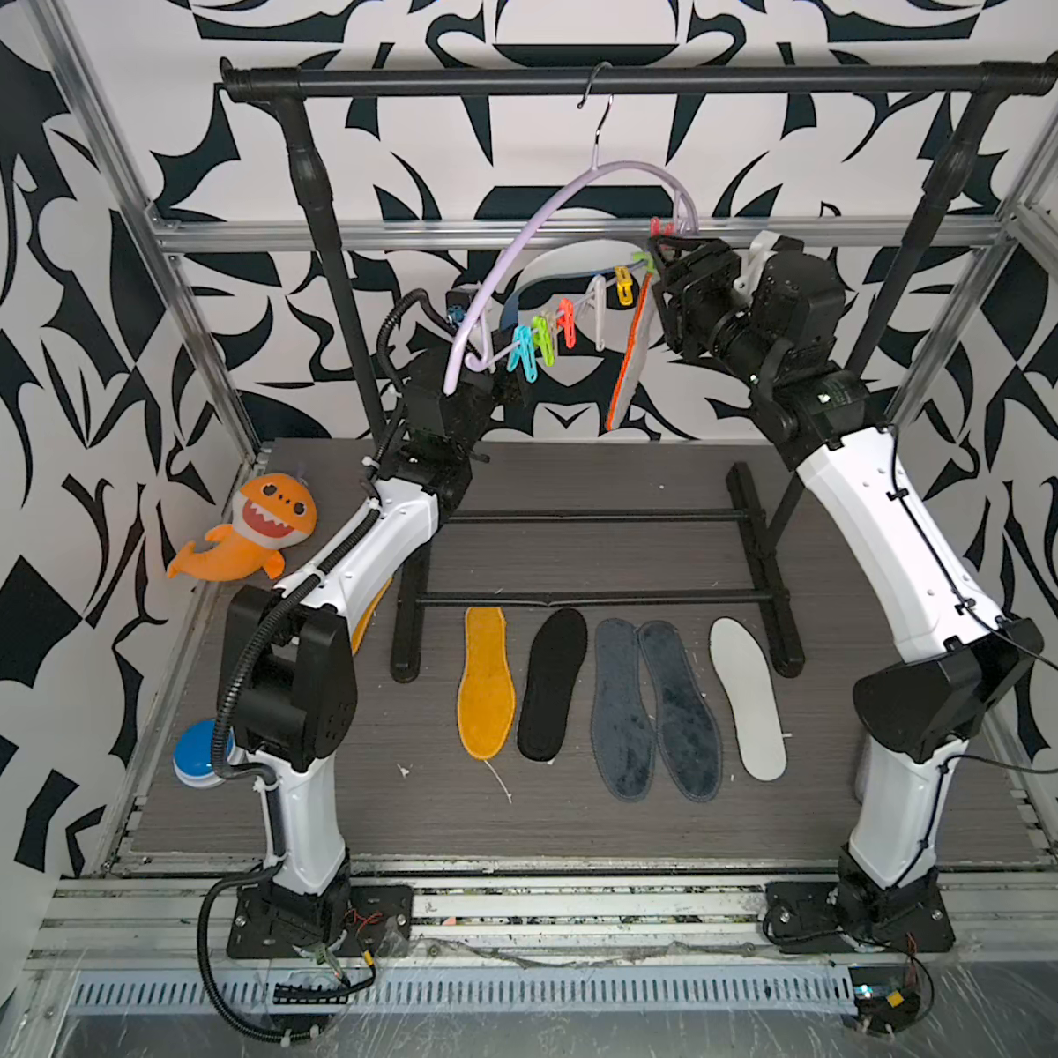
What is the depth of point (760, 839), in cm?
81.5
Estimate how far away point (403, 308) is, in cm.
57.4
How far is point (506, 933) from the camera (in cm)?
74.7
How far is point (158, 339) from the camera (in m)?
0.99
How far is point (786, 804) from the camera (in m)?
0.85
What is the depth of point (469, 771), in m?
0.87
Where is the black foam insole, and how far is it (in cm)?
(560, 647), 97.9 cm
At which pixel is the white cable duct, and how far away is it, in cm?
(741, 987), 71.9 cm
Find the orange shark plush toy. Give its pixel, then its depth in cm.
(272, 511), 102.4 cm
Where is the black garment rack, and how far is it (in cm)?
(981, 78), 53.4 cm
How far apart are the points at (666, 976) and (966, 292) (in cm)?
102.5
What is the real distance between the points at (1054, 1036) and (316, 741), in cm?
81.4
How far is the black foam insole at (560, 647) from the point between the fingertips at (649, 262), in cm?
54.1
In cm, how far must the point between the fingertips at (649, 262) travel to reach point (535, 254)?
14.8
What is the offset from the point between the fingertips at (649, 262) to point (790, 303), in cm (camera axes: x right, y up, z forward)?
8.4, -9.9, -17.2
